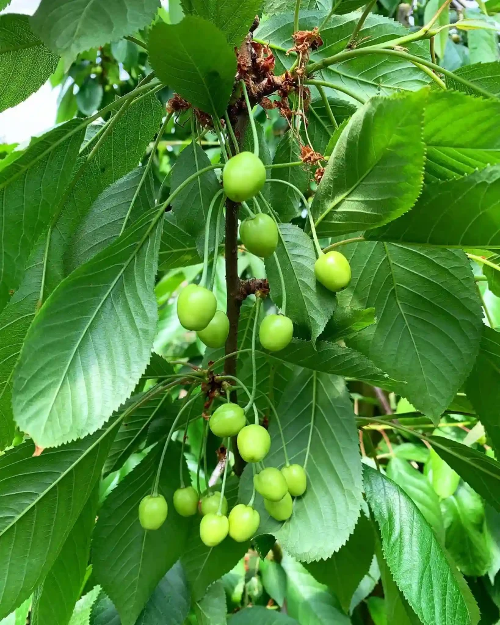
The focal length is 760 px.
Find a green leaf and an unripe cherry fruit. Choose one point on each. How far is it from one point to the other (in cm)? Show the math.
Green leaf: at (89, 340), depth: about 25.4 cm
Unripe cherry fruit: at (243, 176), depth: about 22.8 cm
Difference across the image: about 7.3 cm
Depth difference = 25.4 - 22.8 = 2.6 cm
Distance = sqrt(difference across the image^2 + depth difference^2) = sqrt(7.3^2 + 2.6^2) = 7.7 cm
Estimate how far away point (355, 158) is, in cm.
24.2
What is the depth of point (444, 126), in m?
0.23
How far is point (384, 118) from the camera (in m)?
0.22
